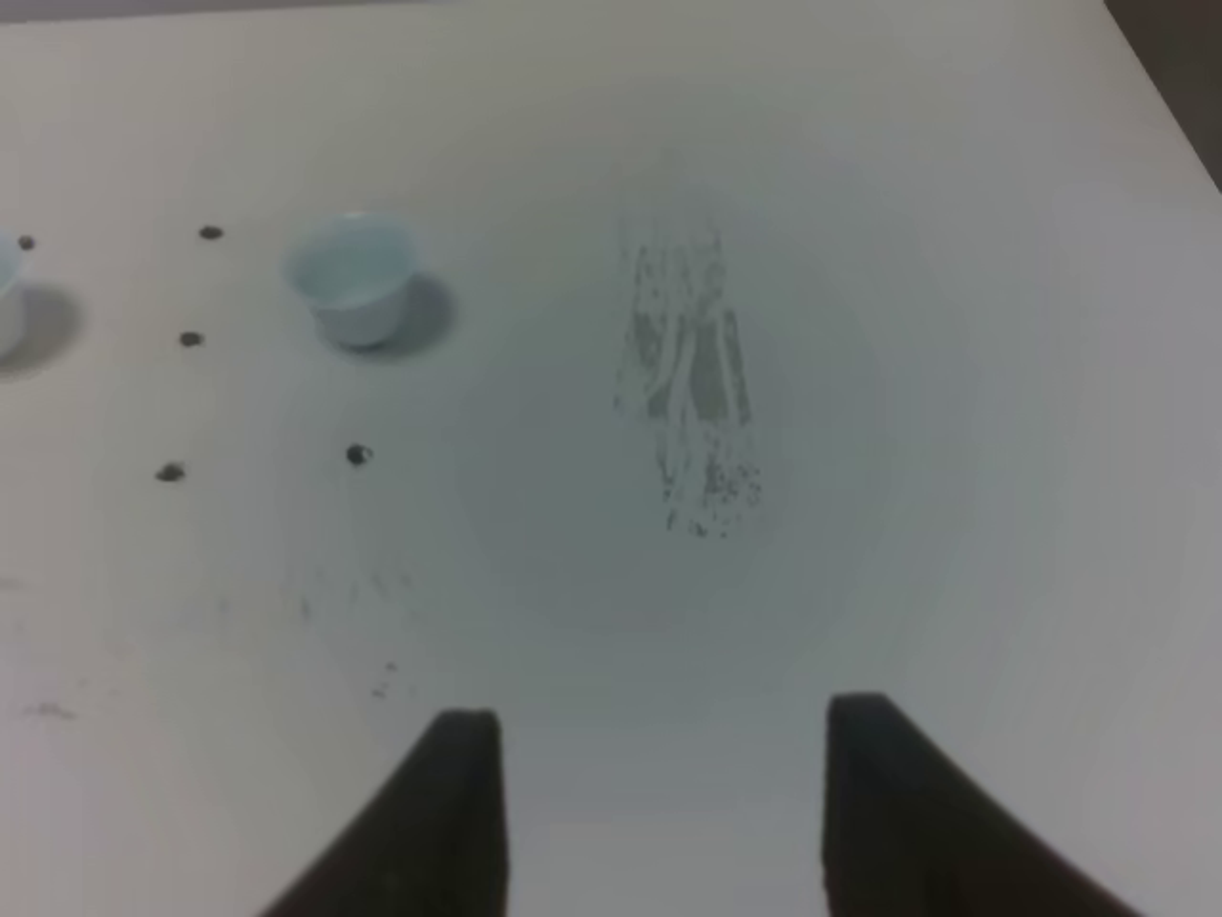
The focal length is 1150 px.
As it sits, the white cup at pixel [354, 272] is 1.7 in tall.
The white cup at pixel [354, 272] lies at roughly 19.3 in from the camera.
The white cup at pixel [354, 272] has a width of 2.0 in.
